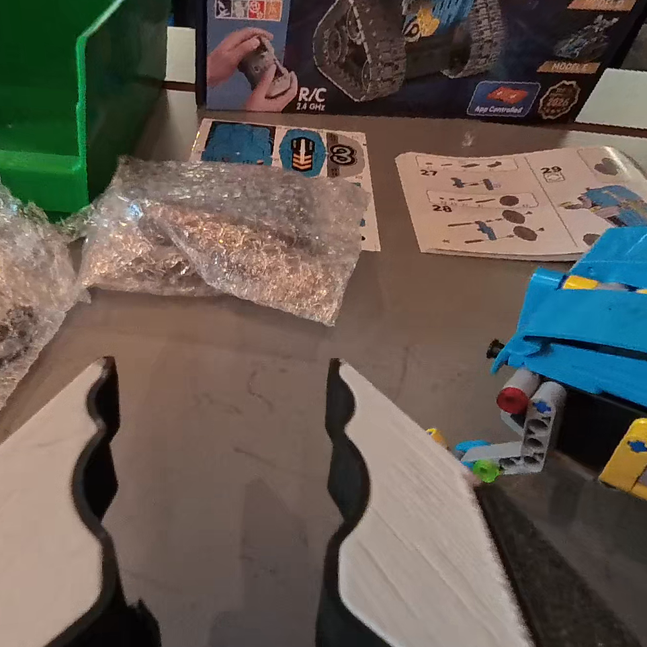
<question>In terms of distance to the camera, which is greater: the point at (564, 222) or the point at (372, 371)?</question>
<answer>point at (564, 222)</answer>
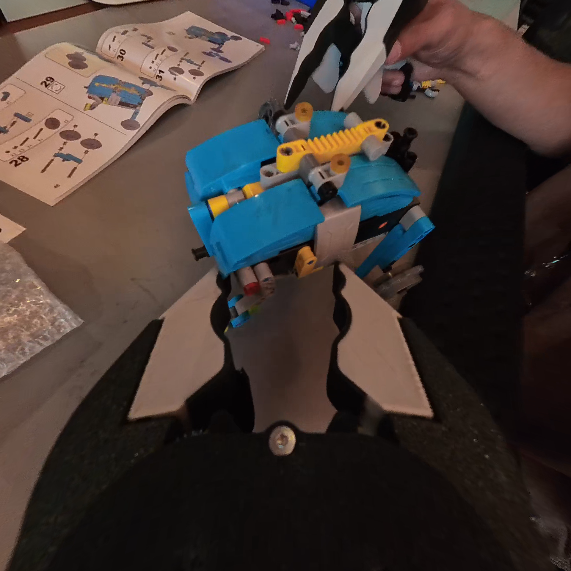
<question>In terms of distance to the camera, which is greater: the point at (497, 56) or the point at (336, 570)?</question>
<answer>point at (497, 56)</answer>
